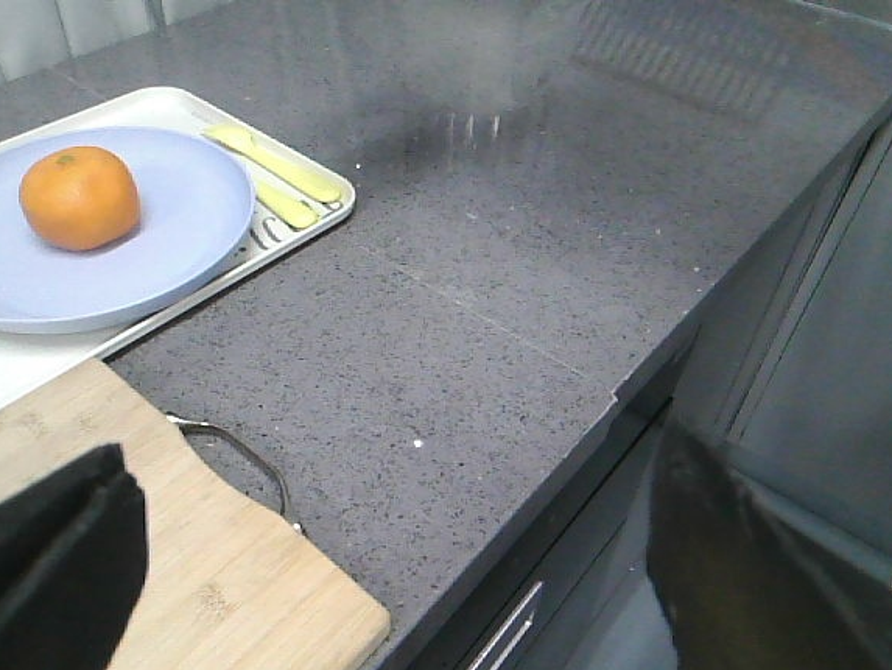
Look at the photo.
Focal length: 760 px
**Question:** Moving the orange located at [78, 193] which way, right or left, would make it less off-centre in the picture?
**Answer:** right

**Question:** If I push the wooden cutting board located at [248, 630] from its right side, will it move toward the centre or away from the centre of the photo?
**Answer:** away from the centre

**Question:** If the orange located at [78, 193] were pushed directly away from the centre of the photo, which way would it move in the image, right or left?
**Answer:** left

